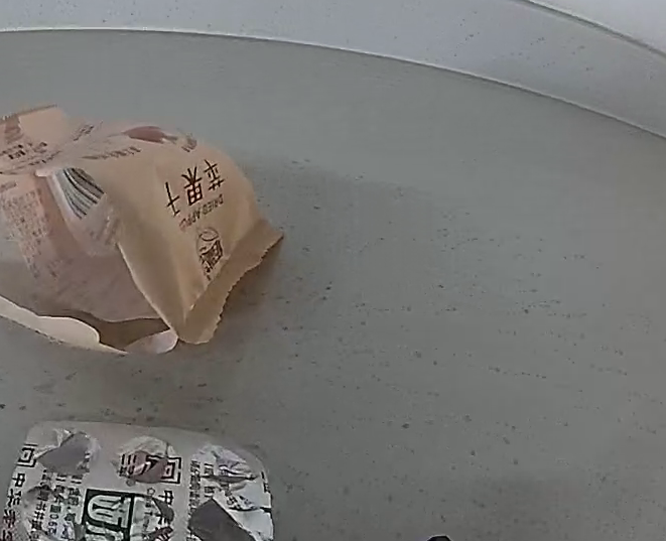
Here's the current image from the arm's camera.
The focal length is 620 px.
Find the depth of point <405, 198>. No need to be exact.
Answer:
Close to 24 cm.
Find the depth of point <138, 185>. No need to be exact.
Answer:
Close to 15 cm.
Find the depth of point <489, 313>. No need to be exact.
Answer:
Close to 20 cm.
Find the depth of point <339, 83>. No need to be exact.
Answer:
Close to 30 cm.
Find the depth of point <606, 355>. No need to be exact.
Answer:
Close to 21 cm.
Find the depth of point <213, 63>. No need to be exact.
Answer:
Close to 29 cm.
